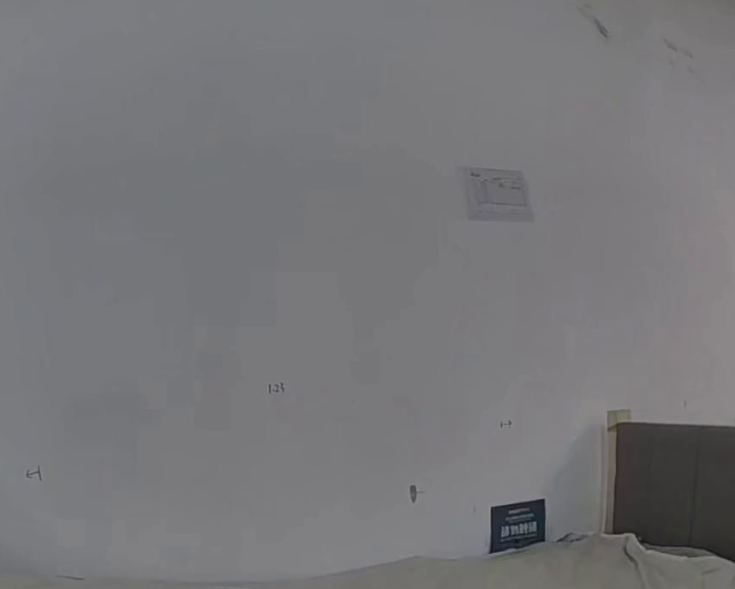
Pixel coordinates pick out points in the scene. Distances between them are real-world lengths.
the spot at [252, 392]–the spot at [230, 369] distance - 79 millimeters
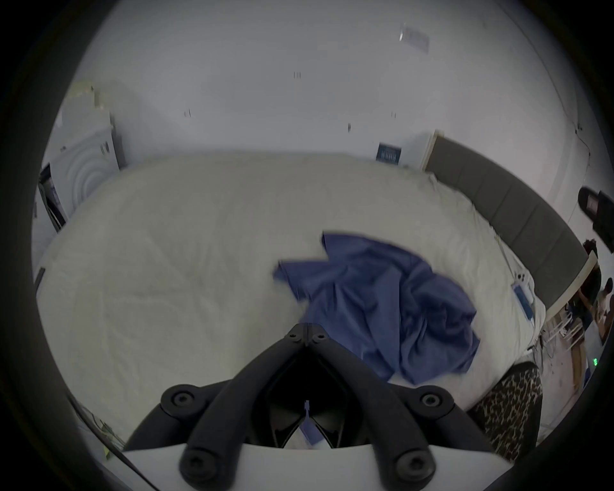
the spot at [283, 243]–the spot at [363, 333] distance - 225 millimeters
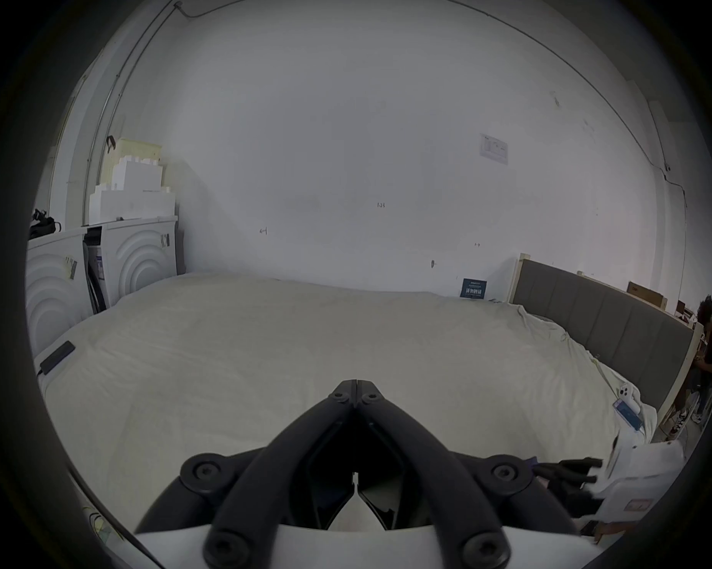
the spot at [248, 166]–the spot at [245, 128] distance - 260 millimeters
